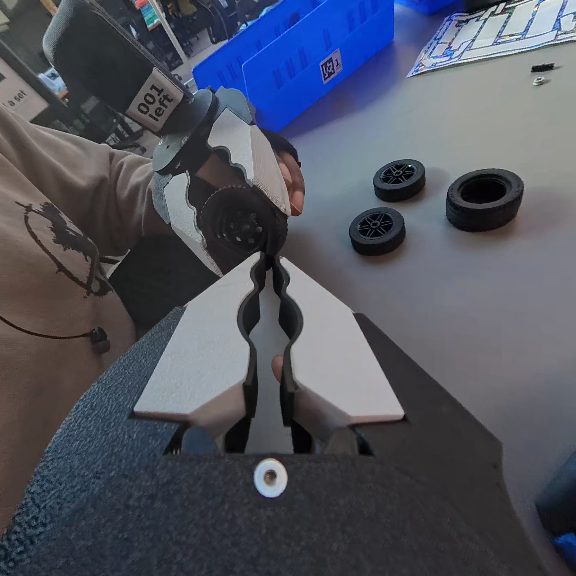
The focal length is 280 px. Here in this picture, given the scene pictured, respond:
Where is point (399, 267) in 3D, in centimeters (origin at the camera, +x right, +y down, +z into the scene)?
(8.3, -1.6, 21.6)

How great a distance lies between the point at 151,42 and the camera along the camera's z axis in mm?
3885

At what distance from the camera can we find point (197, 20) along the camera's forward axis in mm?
3859

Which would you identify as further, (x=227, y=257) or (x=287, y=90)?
(x=287, y=90)

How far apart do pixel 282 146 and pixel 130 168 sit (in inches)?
9.17

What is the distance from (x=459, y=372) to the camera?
0.537 feet

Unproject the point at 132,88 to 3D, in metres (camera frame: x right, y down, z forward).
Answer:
(-0.110, -0.140, 0.185)

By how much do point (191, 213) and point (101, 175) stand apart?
0.788 ft

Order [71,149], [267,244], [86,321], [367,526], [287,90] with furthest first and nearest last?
[287,90] → [71,149] → [86,321] → [267,244] → [367,526]

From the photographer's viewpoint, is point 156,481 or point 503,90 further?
point 503,90

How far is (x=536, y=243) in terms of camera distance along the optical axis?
7.41 inches

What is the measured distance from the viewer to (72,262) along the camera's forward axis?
238 mm

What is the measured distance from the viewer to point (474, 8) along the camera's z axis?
401 millimetres

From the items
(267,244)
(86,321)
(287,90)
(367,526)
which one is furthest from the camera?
(287,90)

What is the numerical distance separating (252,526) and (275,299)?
0.666 feet

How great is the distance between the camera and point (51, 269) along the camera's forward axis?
0.710ft

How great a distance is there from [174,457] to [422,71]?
47.8 centimetres

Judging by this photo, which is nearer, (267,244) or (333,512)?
(333,512)

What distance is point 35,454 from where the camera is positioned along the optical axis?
0.170m

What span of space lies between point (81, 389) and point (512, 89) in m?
0.471

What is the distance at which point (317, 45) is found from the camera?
1.272 feet

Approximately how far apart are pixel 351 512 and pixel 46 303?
254mm

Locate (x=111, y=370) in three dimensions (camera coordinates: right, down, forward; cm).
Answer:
(-4.7, 2.2, 7.1)
